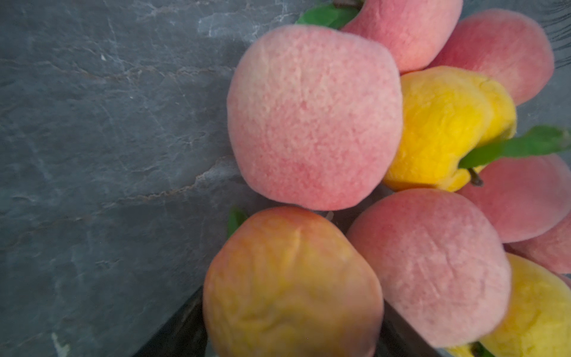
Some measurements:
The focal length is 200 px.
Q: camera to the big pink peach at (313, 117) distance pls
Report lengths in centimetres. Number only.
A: 6.5
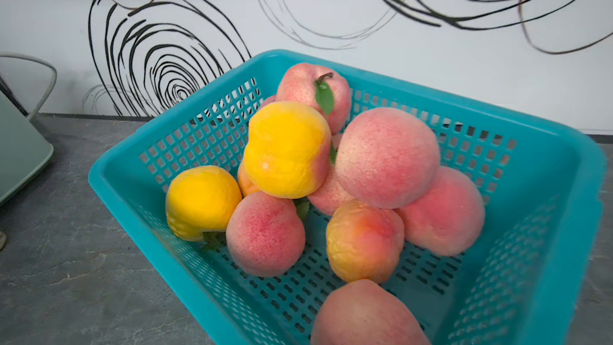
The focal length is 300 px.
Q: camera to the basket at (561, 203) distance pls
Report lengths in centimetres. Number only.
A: 19.1
